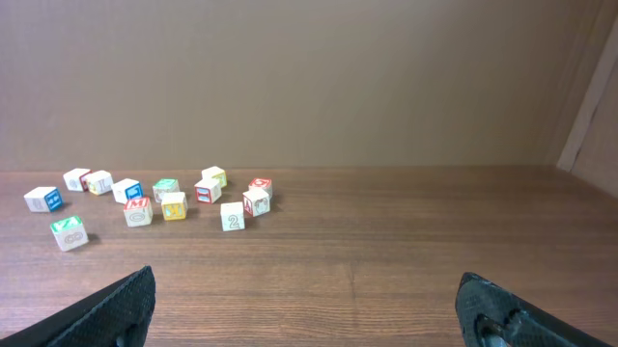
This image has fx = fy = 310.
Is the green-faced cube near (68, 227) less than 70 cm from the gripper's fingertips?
Yes.

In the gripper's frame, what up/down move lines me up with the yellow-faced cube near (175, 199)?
15.6 cm down.

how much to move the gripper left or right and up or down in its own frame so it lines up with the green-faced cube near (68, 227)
30.4 cm left; 15.7 cm down.

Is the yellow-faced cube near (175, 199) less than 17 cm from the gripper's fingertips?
No.

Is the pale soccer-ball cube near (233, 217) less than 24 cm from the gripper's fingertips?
No.

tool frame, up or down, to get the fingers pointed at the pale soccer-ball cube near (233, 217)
Down.

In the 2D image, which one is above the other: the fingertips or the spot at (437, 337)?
The fingertips.

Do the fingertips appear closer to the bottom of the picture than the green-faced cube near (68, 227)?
Yes.

